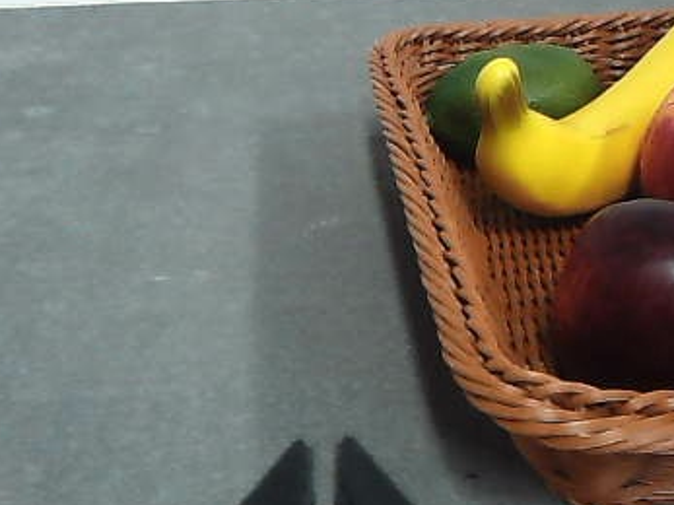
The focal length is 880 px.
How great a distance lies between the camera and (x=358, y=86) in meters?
0.547

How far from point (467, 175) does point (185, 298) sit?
0.146m

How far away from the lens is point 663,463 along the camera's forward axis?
0.236m

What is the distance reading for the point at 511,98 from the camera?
31.7cm

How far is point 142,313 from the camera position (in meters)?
0.350

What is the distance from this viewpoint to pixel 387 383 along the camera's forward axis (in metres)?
0.312

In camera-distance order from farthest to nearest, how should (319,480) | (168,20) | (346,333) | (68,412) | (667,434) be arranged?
(168,20) → (346,333) → (68,412) → (319,480) → (667,434)

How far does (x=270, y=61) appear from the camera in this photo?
59.0 centimetres

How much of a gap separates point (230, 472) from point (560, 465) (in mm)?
101

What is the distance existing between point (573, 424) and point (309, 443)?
102 mm

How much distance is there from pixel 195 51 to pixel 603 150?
1.120ft

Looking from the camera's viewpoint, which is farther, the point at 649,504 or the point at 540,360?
the point at 540,360

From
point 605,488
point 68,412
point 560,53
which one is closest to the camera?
point 605,488

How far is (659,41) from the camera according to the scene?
0.405m

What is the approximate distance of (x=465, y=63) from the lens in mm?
417

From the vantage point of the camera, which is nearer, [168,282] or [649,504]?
[649,504]

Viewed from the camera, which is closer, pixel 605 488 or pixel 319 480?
pixel 605 488

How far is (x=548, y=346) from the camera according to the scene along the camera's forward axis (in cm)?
31.3

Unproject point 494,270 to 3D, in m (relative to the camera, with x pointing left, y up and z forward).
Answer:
(-0.063, -0.007, 0.353)

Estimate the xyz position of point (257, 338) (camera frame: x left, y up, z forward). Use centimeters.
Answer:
(3.0, -3.3, 33.5)

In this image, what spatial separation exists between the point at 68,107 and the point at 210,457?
0.312 m

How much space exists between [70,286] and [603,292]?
216mm

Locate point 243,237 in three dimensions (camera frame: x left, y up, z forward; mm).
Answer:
(42, 7, 398)
